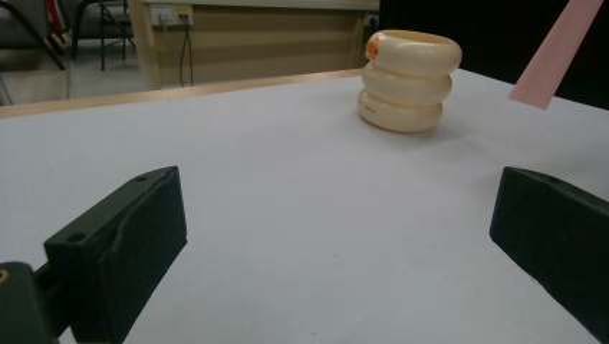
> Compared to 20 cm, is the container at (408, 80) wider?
nope
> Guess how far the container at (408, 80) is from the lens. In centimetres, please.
32.8 cm.
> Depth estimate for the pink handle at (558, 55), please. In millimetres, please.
Estimated at 247 mm.
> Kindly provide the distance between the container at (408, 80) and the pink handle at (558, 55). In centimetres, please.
Roughly 12.3 cm.
